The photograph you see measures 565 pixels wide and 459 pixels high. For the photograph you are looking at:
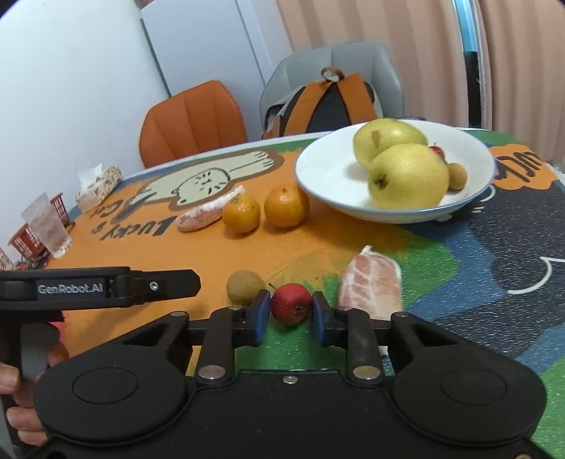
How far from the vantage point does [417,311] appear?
0.490 feet

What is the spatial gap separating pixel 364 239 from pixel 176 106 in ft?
3.648

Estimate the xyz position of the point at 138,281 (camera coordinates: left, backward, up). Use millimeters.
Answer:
(82, -124, -26)

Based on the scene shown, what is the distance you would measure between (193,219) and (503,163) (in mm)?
387

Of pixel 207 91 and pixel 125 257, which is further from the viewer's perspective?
pixel 207 91

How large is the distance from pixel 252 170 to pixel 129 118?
0.901 meters

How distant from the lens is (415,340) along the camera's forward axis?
2.73 inches

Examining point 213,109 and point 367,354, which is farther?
point 213,109

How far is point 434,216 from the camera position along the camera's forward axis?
173 mm

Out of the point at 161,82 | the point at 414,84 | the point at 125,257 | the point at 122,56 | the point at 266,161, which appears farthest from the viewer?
the point at 414,84

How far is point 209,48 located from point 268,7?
0.365 m

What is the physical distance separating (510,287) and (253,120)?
1.115m

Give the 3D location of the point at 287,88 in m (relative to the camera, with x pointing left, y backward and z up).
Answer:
(0.008, -0.761, 0.468)

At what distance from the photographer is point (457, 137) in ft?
0.795

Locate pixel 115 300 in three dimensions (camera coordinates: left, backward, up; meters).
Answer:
(0.085, -0.105, -0.033)

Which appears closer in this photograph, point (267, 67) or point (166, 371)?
point (166, 371)

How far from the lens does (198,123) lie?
1.008 metres

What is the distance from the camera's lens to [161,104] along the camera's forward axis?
98.6 centimetres

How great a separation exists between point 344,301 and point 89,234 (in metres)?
0.509

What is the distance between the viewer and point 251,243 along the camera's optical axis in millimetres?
250

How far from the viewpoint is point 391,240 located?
0.203 metres

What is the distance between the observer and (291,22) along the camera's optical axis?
1.095 meters

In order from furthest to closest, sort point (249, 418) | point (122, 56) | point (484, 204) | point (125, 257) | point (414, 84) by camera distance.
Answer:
point (414, 84), point (122, 56), point (125, 257), point (484, 204), point (249, 418)
